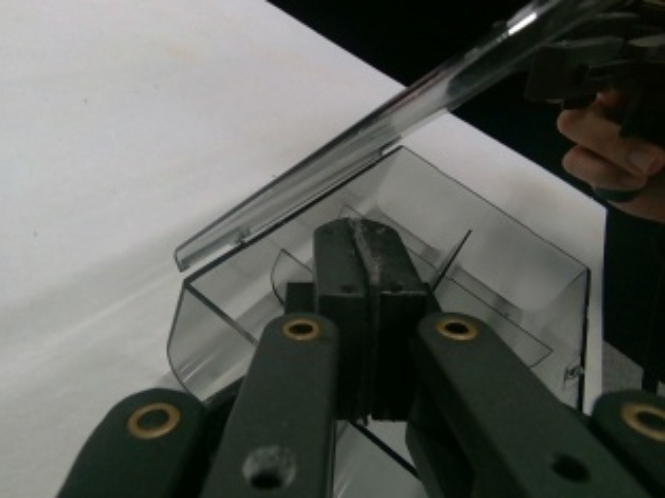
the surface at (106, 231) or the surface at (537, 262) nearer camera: the surface at (106, 231)
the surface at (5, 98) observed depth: 8.9 inches
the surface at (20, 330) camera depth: 5.7 inches
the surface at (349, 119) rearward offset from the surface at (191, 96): 3.3 inches
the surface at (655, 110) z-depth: 9.6 inches
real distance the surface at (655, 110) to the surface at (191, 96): 10.8 inches
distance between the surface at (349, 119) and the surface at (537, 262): 8.0 inches
